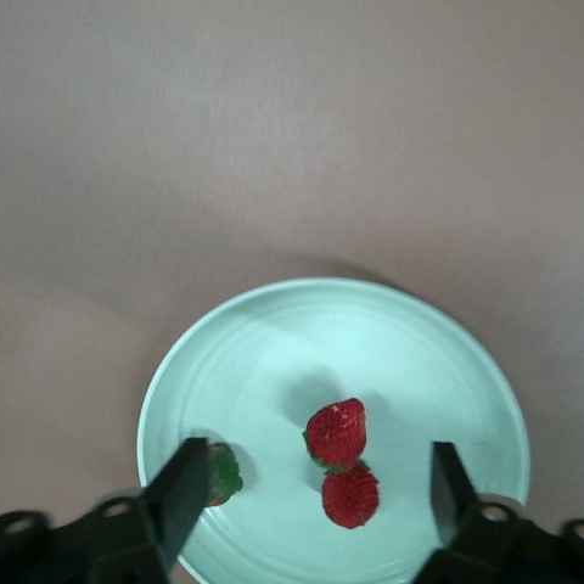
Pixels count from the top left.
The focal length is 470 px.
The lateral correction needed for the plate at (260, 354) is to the left.
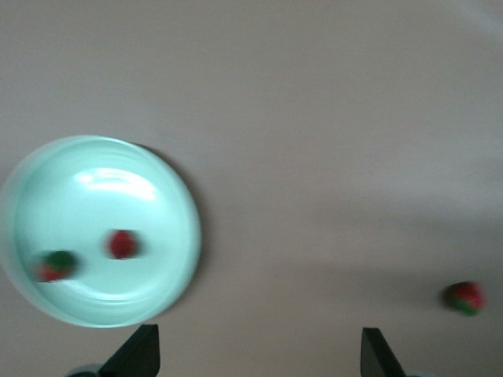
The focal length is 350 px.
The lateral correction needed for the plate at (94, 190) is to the left.
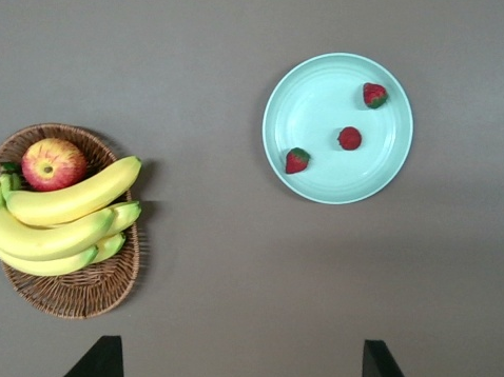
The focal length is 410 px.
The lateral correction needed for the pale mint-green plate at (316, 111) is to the right.
